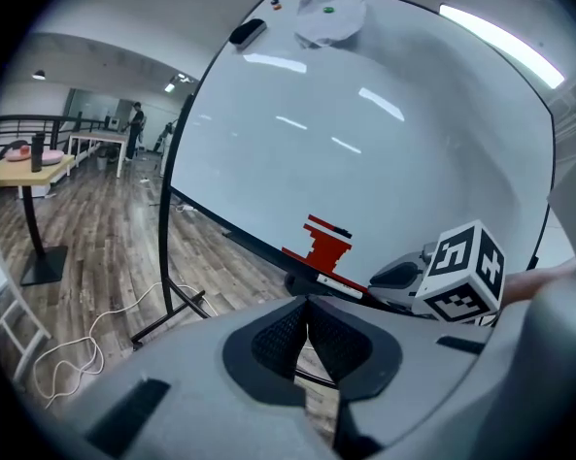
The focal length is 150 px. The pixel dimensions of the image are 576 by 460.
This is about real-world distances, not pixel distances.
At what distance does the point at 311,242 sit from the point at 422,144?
300 millimetres

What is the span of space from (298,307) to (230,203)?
1.057 feet

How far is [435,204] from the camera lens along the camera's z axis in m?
0.20

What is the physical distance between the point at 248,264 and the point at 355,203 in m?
1.47

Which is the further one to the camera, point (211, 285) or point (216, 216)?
point (211, 285)

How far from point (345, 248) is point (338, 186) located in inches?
4.94

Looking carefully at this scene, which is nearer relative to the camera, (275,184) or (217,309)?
(275,184)

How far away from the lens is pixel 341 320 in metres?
0.07

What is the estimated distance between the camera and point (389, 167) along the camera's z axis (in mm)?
218

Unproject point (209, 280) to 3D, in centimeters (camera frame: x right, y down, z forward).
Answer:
(-68.9, 44.7, 119.1)

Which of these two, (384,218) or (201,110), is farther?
(201,110)

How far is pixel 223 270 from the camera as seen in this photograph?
1357 millimetres

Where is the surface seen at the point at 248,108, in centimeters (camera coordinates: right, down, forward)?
(-10.2, -28.8, 28.2)

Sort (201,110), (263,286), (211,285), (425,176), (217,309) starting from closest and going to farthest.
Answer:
(425,176) → (201,110) → (217,309) → (211,285) → (263,286)

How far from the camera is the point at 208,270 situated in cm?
128.4

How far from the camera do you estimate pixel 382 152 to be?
0.22 m

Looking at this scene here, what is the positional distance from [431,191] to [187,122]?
0.67 m

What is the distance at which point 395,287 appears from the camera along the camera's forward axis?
178mm

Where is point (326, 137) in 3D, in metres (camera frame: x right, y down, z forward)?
(0.072, -0.179, 0.244)

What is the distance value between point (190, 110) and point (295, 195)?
1.487 ft

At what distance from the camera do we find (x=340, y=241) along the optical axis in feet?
0.93

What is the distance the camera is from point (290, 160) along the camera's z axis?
279 millimetres

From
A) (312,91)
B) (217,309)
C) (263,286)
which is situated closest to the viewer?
(312,91)
